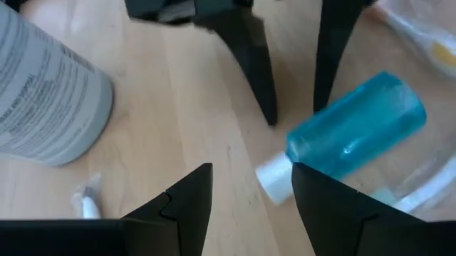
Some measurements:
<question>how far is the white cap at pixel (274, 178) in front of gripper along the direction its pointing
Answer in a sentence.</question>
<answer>The white cap at pixel (274, 178) lies ahead of the gripper tips, along the gripper axis, by 16 mm.</answer>
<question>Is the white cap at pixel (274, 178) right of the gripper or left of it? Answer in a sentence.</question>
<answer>In the photo, the white cap at pixel (274, 178) is found to the right of the gripper.</answer>
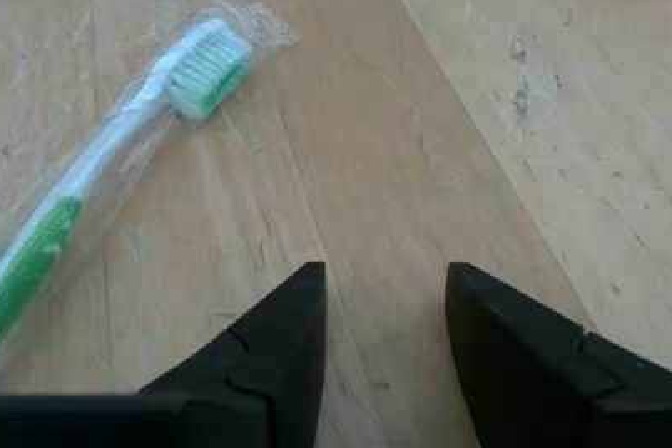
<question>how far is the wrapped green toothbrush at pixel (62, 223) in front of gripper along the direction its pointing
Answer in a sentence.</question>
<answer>The wrapped green toothbrush at pixel (62, 223) lies ahead of the gripper tips, along the gripper axis, by 14 mm.</answer>
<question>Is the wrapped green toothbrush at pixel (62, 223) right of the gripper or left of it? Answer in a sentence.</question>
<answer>In the photo, the wrapped green toothbrush at pixel (62, 223) is found to the left of the gripper.</answer>
